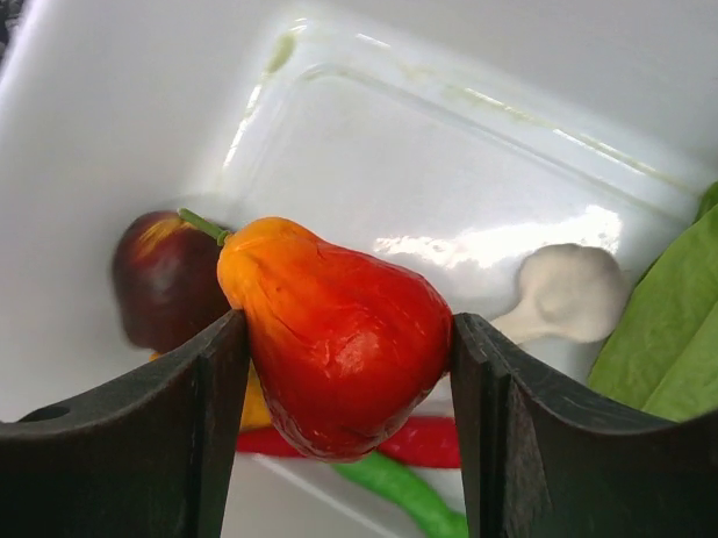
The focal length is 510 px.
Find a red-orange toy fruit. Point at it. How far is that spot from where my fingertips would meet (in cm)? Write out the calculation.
Where the fingertips would meet: at (353, 322), depth ≈ 14.9 cm
Red-orange toy fruit: at (336, 336), depth ≈ 12.4 cm
Forward = object depth - fingertip depth = 12.4 - 14.9 = -2.5 cm
Right of the fingertips ≈ -0.3 cm
Down from the fingertips ≈ 0.1 cm
Distance = √(forward² + right² + down²) = √((-2.5)² + (-0.3)² + 0.1²) = 2.5 cm
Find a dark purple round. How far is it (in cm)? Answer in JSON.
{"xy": [160, 277], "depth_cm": 27.2}
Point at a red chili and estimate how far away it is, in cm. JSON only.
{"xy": [423, 442], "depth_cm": 29.1}
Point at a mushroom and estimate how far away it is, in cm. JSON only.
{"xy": [567, 293], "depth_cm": 28.0}
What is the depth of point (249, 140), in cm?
33.4
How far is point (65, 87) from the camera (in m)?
0.222
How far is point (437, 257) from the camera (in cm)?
31.4
